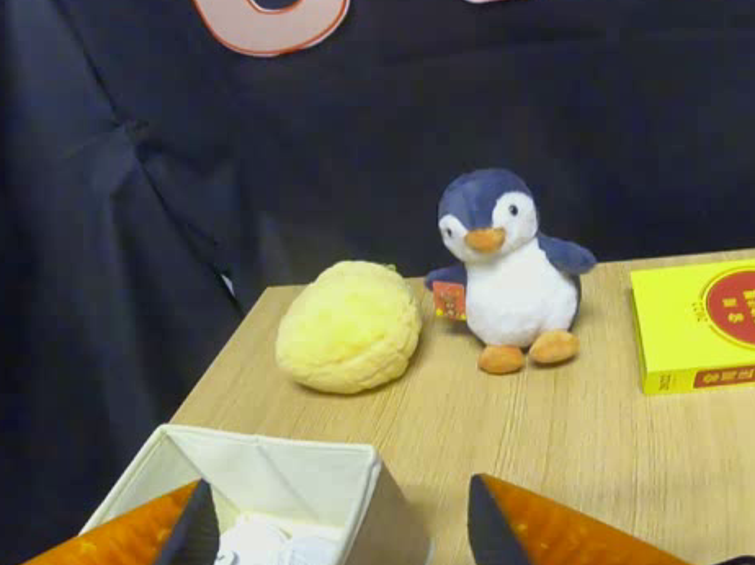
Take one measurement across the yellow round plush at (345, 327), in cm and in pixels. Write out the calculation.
Real span ≈ 14.3 cm
Edge pixels: (280, 327), (419, 327)
Apparent span = 419 - 280 = 139 px
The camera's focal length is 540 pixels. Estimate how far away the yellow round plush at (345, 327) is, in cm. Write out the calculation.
Distance from the camera = focal length * real span / apparent span = 540 * 14.3 / 139 = 55.6 cm
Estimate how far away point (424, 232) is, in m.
0.87
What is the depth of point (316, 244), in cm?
101.1
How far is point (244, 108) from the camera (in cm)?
87.1
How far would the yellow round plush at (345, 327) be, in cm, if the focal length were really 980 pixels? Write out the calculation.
Distance from the camera = focal length * real span / apparent span = 980 * 14.3 / 139 = 100.8 cm
